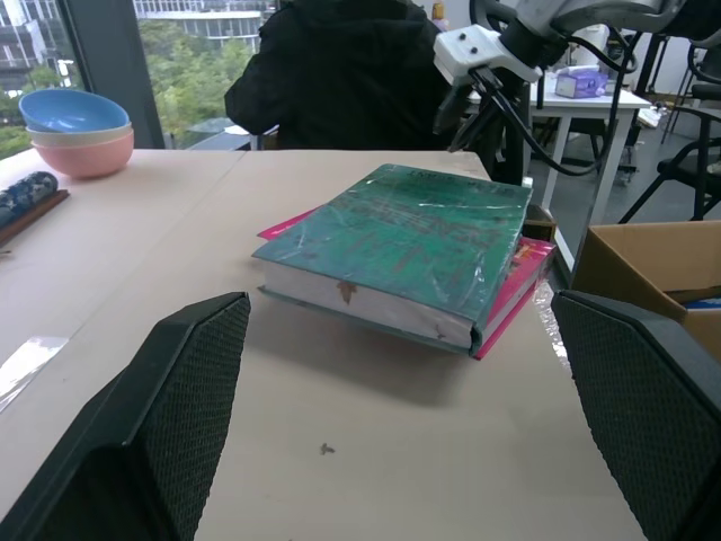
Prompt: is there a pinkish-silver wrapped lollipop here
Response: No.

Prompt: Estimate the camera's range to the book seen at (407, 242). If something is missing from the image, reply none.
Response: That's 326 mm.

